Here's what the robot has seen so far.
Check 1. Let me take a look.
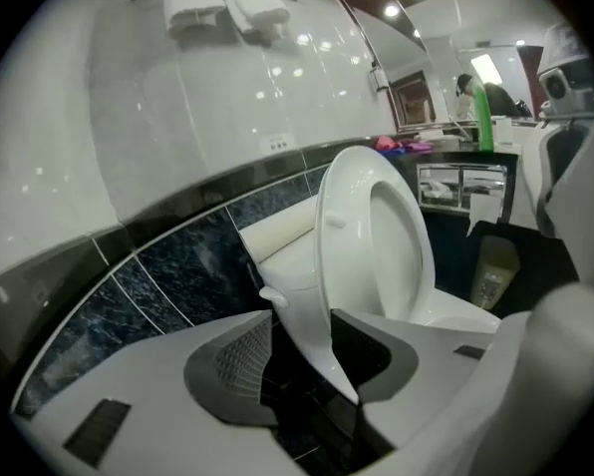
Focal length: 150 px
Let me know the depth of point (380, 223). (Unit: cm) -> roughly 26.5 cm
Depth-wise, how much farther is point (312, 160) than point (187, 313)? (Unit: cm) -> roughly 9.8 cm
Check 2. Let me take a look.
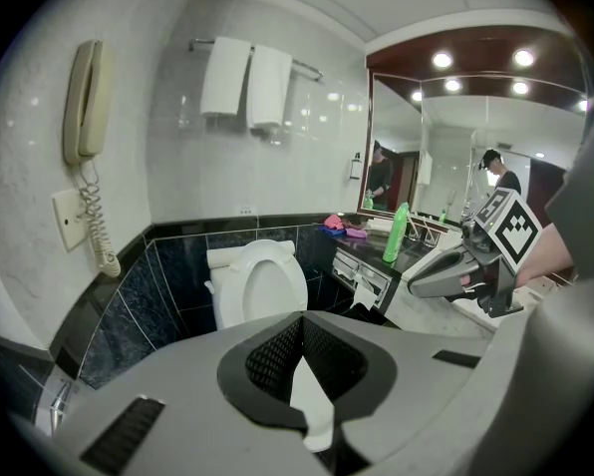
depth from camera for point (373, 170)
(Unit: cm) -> roughly 93.9 cm
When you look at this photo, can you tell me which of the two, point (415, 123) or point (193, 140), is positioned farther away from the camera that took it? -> point (415, 123)
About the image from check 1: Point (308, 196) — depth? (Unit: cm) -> roughly 42.8 cm
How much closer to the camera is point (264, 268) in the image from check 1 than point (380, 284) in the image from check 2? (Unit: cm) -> 25.1 cm
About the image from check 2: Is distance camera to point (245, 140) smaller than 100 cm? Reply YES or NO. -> YES
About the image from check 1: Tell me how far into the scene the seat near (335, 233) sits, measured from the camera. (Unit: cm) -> roughly 18.6 cm
